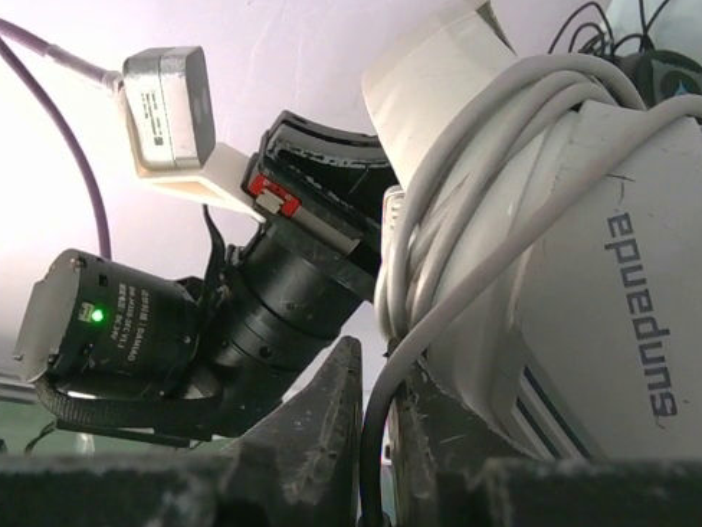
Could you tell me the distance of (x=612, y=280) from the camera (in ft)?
0.324

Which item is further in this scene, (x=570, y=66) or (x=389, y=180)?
(x=389, y=180)

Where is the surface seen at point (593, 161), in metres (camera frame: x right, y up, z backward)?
(0.040, 0.017, -0.101)

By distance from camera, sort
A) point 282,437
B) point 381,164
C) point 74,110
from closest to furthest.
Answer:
point 282,437 < point 381,164 < point 74,110

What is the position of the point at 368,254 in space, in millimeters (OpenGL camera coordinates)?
(8, 4, -259)

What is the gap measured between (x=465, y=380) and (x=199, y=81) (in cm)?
18.5

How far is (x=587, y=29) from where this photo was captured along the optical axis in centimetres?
72.9

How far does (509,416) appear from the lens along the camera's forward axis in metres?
0.105

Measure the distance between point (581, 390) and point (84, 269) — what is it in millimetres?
207

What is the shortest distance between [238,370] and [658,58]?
0.389 m

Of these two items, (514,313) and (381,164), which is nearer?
(514,313)

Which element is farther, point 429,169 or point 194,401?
point 194,401

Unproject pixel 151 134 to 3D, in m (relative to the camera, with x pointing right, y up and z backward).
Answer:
(-0.075, 0.049, -0.239)

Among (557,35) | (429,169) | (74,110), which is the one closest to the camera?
(429,169)

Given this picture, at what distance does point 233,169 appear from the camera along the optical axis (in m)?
0.259

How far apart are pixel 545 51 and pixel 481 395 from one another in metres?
0.728

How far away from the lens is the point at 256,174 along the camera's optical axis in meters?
0.241

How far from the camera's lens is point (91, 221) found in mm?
738

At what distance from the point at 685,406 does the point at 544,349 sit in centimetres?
2.3

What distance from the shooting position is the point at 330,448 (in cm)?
8.4

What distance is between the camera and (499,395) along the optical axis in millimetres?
106

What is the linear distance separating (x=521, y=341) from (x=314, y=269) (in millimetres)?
166

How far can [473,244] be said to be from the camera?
108 millimetres
